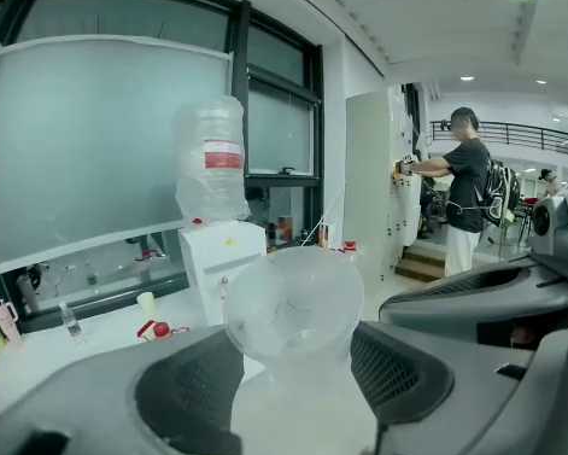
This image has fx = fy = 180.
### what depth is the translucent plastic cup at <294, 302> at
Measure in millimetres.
108 mm

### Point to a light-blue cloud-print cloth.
not in view

